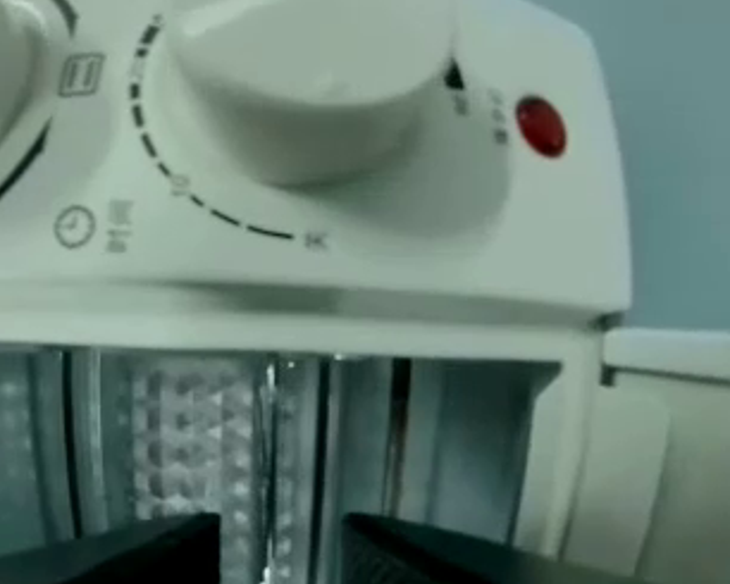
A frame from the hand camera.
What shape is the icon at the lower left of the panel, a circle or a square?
Circle
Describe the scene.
A close view of a white appliance with rounded knobs, printed dial markings and a red indicator on its front panel. Below the panel is a recessed area with shiny vertical strips and a textured, bumpy surface. Two dark gripper fingers reach in from the bottom edge, and the background is a plain blue-grey.
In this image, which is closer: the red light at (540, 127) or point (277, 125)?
Closer: point (277, 125)
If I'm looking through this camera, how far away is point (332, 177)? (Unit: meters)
About 0.051 metres from the camera.
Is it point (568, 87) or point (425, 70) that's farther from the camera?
It would be point (568, 87).
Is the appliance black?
No, it's white.
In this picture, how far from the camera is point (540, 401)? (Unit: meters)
0.075 metres from the camera.
